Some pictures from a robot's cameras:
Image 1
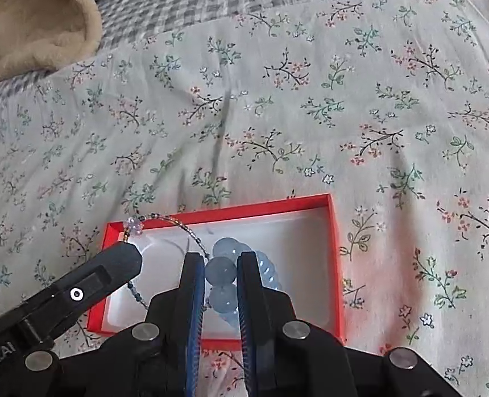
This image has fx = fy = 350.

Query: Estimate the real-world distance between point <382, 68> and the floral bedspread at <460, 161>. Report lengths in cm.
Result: 15.1 cm.
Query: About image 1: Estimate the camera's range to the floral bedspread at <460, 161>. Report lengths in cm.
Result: 25.8 cm.
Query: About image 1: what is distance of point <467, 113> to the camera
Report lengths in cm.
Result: 28.8 cm.
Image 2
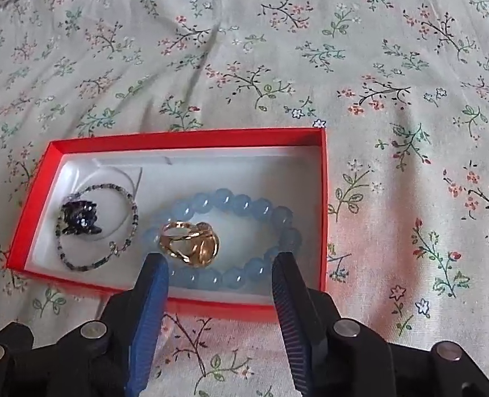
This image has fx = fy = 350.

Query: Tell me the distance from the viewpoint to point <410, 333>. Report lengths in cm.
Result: 16.7 cm.
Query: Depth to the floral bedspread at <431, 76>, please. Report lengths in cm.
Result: 26.1 cm.
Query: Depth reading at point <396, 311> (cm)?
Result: 17.6 cm.
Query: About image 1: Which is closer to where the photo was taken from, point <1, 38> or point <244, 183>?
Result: Point <244, 183>.
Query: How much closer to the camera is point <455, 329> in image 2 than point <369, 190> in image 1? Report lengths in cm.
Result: 11.2 cm.
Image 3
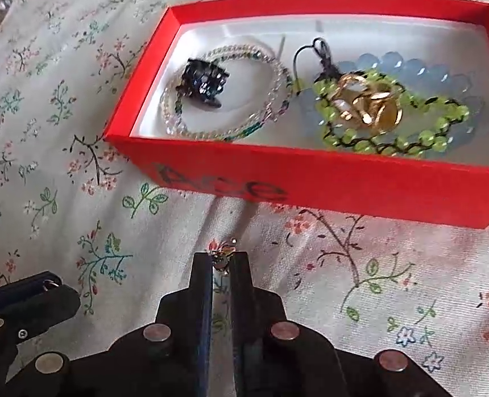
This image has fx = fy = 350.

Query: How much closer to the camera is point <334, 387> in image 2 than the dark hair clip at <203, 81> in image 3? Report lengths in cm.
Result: 9.2 cm.
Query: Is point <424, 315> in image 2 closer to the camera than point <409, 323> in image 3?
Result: No.
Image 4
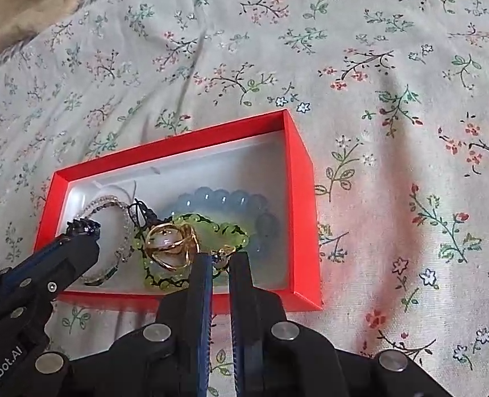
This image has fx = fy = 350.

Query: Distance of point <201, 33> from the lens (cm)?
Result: 35.7 cm.
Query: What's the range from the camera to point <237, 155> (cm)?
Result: 19.2 cm.
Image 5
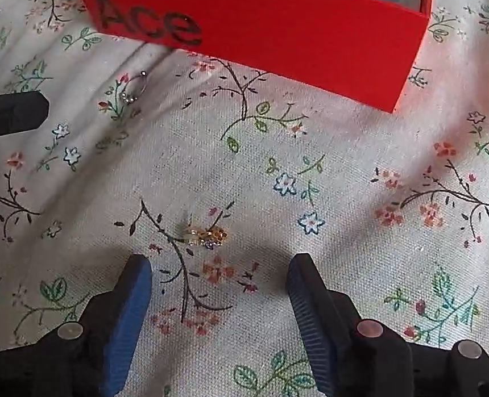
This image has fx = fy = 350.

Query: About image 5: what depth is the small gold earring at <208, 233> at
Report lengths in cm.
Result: 13.1 cm.
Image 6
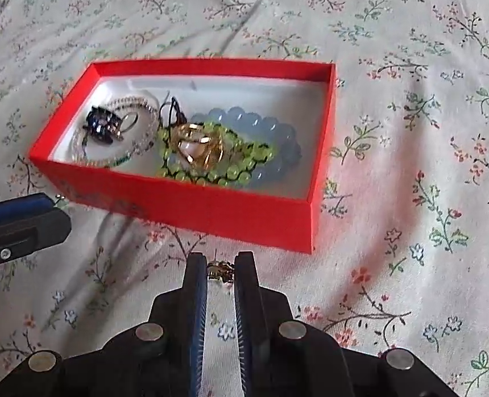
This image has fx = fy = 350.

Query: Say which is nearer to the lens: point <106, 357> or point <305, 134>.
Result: Point <106, 357>.
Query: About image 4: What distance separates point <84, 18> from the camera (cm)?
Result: 41.1 cm.
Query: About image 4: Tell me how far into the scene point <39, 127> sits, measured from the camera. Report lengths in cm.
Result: 40.3 cm.
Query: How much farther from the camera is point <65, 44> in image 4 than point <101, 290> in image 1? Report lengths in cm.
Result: 28.6 cm.
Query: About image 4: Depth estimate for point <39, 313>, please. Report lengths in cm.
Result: 12.2 cm.
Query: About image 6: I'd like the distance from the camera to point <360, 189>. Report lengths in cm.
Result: 20.8 cm.
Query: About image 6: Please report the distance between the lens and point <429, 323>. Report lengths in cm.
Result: 15.7 cm.
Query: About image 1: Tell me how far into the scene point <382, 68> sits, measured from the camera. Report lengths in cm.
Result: 35.2 cm.
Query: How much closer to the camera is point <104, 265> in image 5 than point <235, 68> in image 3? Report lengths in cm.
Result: 5.5 cm.
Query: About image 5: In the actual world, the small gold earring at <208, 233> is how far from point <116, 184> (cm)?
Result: 4.4 cm.
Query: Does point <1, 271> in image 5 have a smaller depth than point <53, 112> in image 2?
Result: Yes.
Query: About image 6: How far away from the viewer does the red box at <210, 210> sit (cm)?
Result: 17.6 cm.
